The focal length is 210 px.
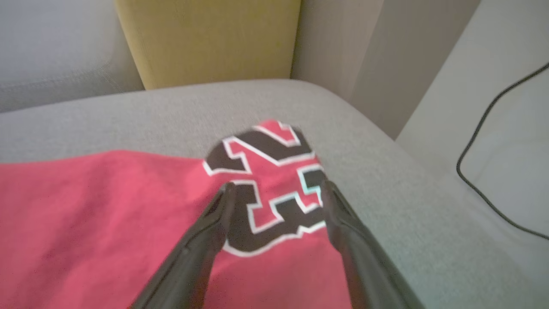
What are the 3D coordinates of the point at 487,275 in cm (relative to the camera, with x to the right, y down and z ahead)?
(15.0, 7.4, 14.1)

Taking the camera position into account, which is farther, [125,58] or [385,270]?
[125,58]

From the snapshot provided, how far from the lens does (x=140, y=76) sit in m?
0.421

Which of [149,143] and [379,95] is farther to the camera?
[379,95]

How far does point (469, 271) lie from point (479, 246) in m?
0.028

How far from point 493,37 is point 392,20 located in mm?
225

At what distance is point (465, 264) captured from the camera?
14.5 cm

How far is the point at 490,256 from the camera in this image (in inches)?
5.96

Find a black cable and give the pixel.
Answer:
[458,166]

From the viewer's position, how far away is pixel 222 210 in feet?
0.291

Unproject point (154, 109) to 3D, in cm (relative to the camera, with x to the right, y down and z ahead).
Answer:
(-12.7, -6.5, 22.1)

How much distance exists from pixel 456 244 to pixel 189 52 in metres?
0.422

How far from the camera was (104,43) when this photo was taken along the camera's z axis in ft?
1.317

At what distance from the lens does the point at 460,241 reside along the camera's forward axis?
15.8cm

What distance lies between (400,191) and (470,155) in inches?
15.04

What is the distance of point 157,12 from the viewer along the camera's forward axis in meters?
0.296

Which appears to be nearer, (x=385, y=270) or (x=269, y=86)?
(x=385, y=270)

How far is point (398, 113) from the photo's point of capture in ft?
1.562

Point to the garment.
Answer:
[129,223]
